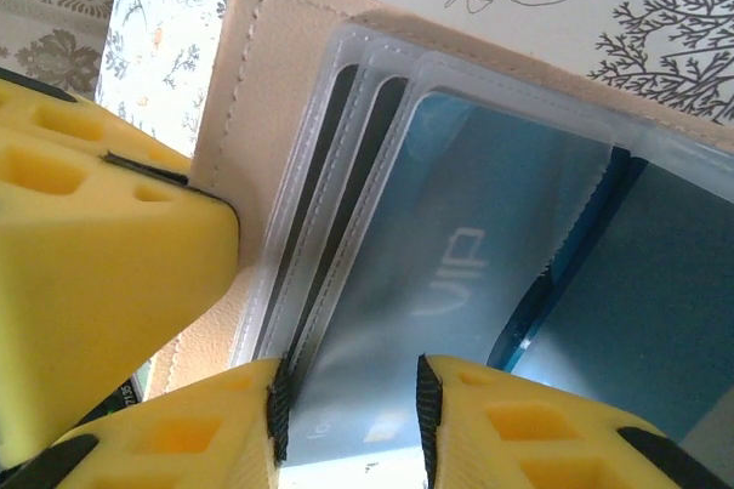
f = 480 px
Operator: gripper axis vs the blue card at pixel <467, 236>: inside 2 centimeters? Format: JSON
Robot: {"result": false}
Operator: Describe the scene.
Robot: Yellow gripper parts with black edges reach over an open beige holder with clear plastic sleeves. A blue card marked VIP shows through the plastic, with another blue panel to its right. Patterned surfaces with dark plant-like designs are visible around the holder.
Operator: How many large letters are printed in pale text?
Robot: Three letters
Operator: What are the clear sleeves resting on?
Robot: The clear sleeves are on a beige, stitched, leather-like cover.
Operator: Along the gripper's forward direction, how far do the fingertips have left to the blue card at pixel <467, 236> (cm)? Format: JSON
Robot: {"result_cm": 0.8}
